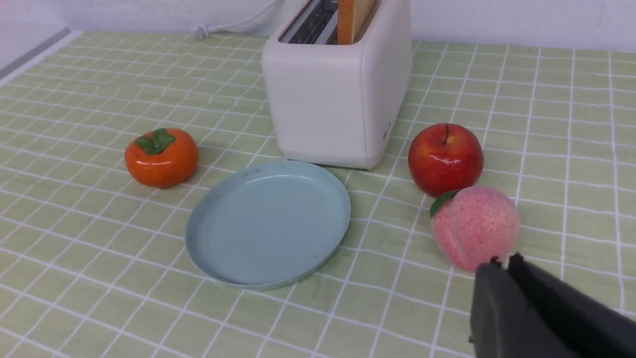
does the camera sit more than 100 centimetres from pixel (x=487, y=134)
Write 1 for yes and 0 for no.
0
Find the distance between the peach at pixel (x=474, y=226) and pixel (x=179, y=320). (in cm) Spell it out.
Thirty centimetres.
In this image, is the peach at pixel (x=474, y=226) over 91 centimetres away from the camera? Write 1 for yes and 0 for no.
0
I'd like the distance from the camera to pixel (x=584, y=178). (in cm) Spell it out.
Fifty-one centimetres.
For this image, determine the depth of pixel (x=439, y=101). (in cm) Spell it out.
Sixty-six centimetres.
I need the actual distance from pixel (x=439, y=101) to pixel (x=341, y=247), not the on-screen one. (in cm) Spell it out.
Twenty-nine centimetres.
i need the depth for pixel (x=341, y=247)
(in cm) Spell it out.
Forty-nine centimetres.
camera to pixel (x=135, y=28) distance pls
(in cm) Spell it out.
One hundred six centimetres.
